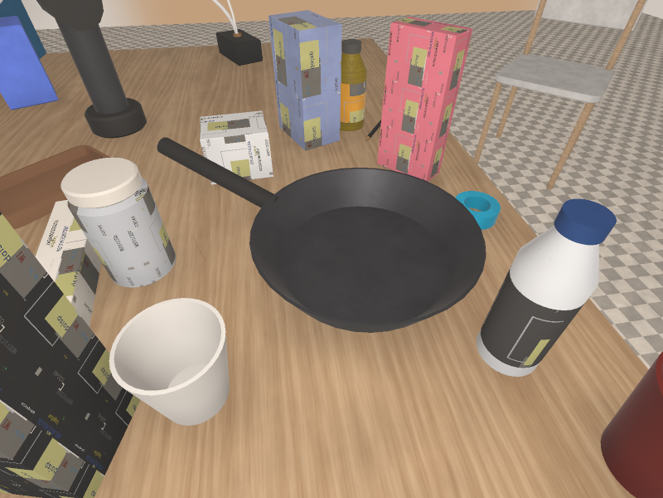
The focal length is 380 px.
Input: the jar @ column 120, row 220 further than 140 mm from cam
Output: yep
Input: Which is closer to the camera if you compare the bottle @ column 352, row 86 and the cup @ column 174, row 358?
Output: the cup
Input: How much distance lies between the bottle @ column 352, row 86 and the box @ column 420, row 94, point to point, in millimeters?
Output: 165 mm
Input: So how far away from us is the box @ column 420, row 94 in this picture, in millimeters?
Output: 462 mm
Input: Determine whether the spot at pixel column 405, row 234 is positioned farther from the camera than the spot at pixel column 30, row 28.
Output: nope
Input: Find the depth of the spot at pixel column 497, row 213. Use millimeters.
Output: 452 mm
